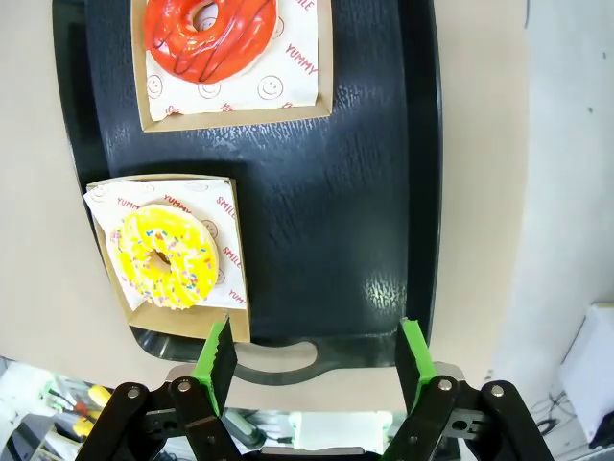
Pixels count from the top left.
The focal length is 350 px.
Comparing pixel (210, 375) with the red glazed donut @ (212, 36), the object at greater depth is the red glazed donut @ (212, 36).
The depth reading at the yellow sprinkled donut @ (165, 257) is 0.271 metres.
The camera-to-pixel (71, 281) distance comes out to 0.344 metres.
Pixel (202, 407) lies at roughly 0.093 metres from the camera.
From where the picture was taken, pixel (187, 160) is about 0.259 metres away.
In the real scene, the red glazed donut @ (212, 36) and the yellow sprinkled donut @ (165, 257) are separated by 0.175 metres, point to point.
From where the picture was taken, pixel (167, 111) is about 0.226 metres away.
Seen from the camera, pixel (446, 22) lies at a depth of 0.198 metres.
